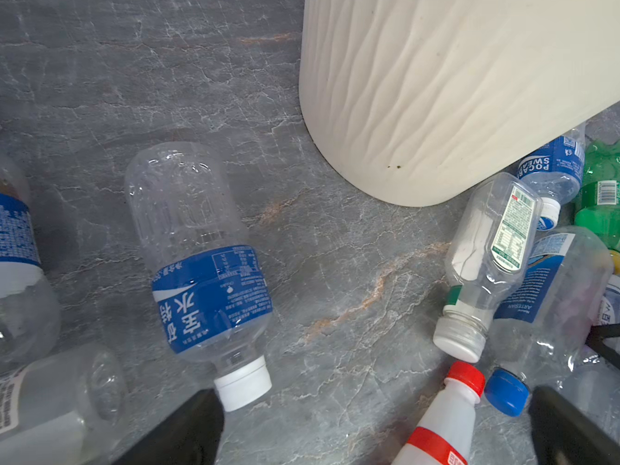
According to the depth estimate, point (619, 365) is 21.4 cm from the camera.
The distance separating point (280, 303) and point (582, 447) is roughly 21.9 cm.
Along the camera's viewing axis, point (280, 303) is 26.3 cm out.
